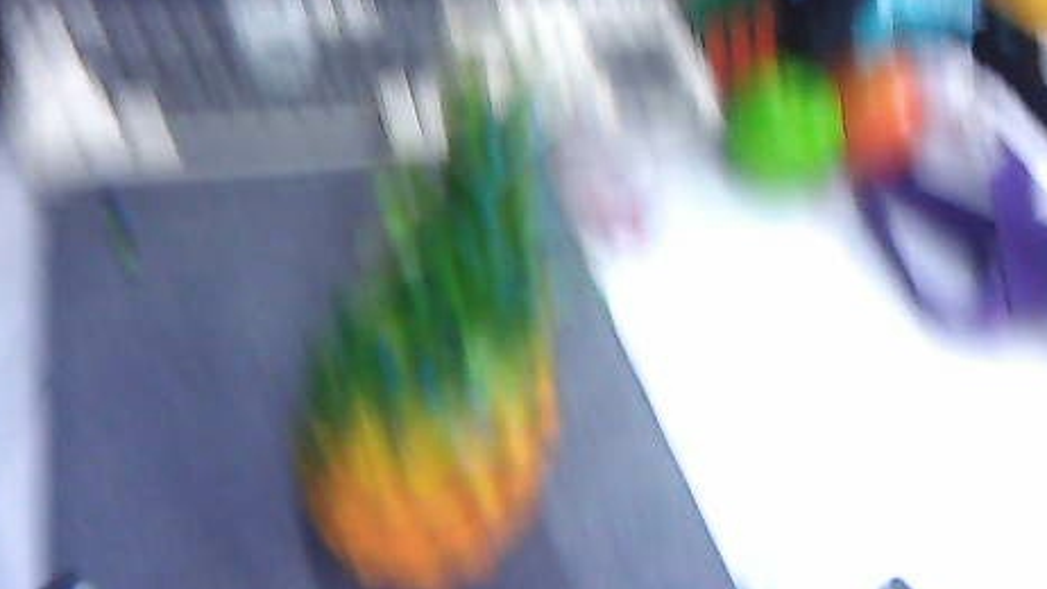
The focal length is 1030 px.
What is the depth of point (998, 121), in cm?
70.8
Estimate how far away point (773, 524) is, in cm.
51.7
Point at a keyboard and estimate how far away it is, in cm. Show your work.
Pixel: (254, 60)
Edge pixels: (7, 69), (695, 51)
Apparent size = √((695 − 7)² + (69 − 51)²) = 688 px
True size ≈ 43.5 cm
Distance = focal length × true size / apparent size = 1030 × 43.5 / 688 = 65.1 cm
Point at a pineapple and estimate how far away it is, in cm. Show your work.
Pixel: (431, 413)
Edge pixels: (336, 311), (551, 365)
Apparent size = √((551 − 336)² + (365 − 311)²) = 222 px
True size ≈ 8.5 cm
Distance = focal length × true size / apparent size = 1030 × 8.5 / 222 = 39.4 cm
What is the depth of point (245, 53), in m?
0.623
